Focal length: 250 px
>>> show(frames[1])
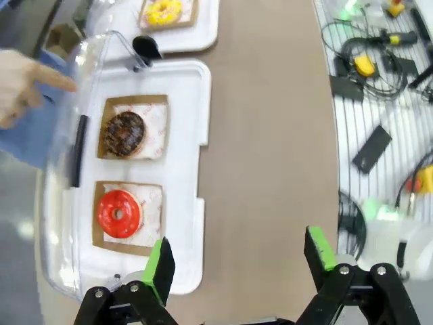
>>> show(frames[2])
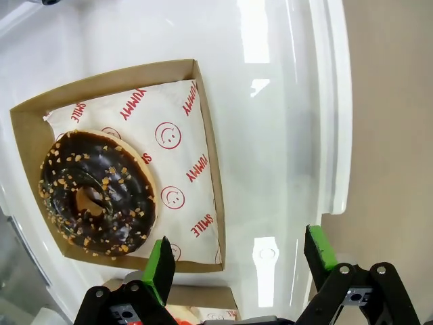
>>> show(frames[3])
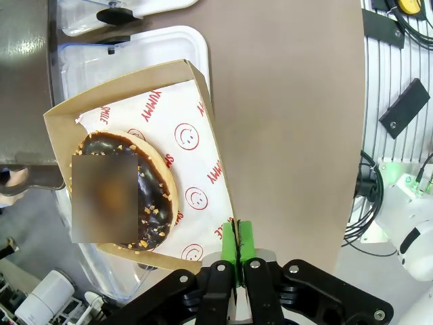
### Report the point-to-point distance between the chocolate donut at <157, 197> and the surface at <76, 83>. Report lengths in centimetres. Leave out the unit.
41.2

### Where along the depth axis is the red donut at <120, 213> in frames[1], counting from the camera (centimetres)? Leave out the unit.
43.2

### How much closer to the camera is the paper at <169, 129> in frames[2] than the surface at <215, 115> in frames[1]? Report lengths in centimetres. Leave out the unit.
31.6

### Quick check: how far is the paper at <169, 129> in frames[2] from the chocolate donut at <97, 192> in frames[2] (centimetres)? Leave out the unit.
6.7

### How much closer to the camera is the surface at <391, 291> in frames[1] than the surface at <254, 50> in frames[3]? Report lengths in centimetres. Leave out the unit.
27.5

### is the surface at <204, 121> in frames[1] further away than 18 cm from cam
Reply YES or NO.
YES

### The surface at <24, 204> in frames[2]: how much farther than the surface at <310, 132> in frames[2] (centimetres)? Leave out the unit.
5.0

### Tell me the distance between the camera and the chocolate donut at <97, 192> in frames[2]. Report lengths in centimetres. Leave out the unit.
15.4

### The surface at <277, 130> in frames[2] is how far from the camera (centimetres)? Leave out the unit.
14.8

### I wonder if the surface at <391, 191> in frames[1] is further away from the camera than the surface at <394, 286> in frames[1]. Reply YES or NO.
YES

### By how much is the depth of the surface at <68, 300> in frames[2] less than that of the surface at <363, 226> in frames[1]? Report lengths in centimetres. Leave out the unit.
26.5

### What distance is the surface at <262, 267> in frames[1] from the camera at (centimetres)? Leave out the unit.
41.9

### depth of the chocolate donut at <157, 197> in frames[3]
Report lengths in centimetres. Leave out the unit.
15.3

